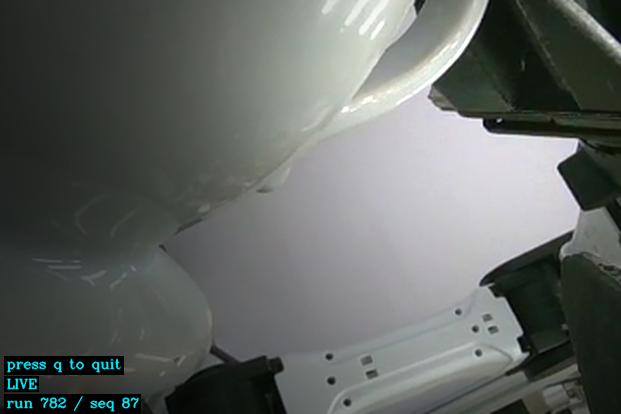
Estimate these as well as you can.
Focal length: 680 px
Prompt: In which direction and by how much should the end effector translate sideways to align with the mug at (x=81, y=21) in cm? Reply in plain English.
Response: Laterally, the mug at (x=81, y=21) lies away from the gripper tips by 2.5 centimetres to the left.

